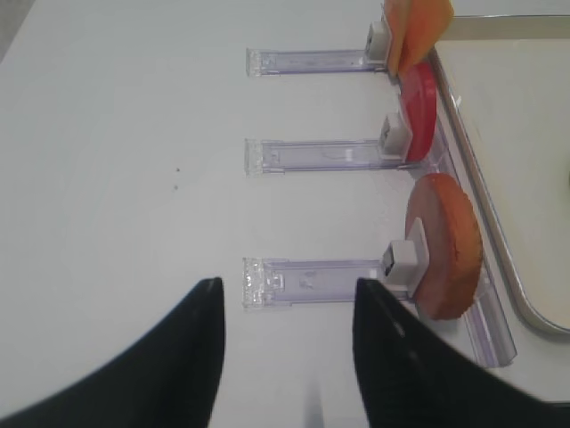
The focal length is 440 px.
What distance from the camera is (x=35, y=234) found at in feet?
1.192

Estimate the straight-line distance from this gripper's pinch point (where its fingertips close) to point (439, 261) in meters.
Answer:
0.177

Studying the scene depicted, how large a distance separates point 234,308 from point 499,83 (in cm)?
36.2

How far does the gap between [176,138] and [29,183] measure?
0.134 metres

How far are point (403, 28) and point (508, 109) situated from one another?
0.448ft

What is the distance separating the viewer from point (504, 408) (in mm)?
62

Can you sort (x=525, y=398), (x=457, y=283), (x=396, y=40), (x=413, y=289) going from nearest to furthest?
(x=525, y=398), (x=457, y=283), (x=413, y=289), (x=396, y=40)

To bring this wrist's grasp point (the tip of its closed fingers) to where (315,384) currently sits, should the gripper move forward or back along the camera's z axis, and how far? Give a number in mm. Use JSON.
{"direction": "forward", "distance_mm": 174}

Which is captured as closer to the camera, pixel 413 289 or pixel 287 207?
pixel 413 289

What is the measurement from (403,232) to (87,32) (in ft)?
1.422

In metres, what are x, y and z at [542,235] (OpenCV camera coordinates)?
(0.210, 0.034, 0.360)

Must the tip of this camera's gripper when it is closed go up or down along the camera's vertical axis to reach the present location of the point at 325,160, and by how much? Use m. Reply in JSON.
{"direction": "up", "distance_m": 0.059}

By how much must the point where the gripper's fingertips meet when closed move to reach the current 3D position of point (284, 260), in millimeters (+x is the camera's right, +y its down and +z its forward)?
(-2, 25, 227)

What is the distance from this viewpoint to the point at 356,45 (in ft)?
1.659

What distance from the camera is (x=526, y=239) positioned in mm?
359

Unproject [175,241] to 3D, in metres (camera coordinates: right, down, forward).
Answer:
(-0.091, 0.039, 0.359)

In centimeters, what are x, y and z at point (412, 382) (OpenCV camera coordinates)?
(2.1, 3.0, 7.1)

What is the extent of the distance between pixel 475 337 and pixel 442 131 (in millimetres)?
191

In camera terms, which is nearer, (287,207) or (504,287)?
(504,287)

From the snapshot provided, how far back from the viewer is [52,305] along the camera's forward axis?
32.8 centimetres

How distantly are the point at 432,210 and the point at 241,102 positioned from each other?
0.808 feet

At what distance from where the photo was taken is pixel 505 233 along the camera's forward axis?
14.27 inches

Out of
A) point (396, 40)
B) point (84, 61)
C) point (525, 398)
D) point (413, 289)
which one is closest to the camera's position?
point (525, 398)

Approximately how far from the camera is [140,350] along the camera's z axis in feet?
0.264

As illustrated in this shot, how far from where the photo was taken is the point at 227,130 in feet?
1.412

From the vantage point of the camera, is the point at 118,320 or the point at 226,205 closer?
the point at 118,320

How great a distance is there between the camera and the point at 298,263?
1.136 ft
